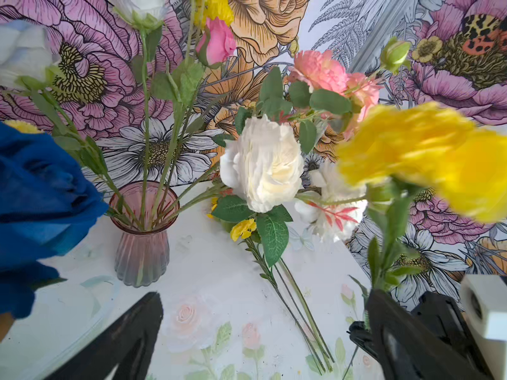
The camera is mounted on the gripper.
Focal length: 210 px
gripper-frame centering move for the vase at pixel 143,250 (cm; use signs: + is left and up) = (21.3, -17.4)
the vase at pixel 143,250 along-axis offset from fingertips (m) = 0.219
